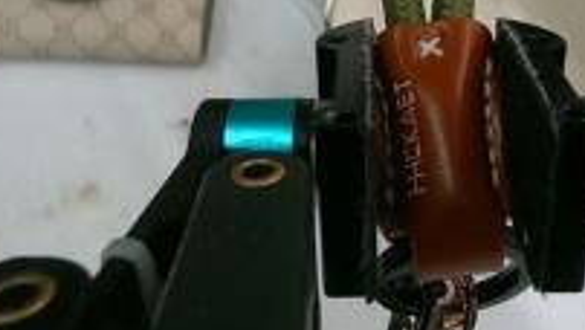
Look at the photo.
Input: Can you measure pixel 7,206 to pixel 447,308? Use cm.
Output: About 22.1 cm.
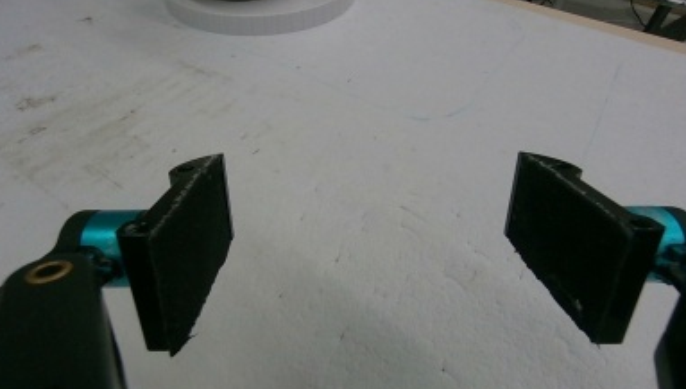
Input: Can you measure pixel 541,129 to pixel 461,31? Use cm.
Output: About 12.5 cm.
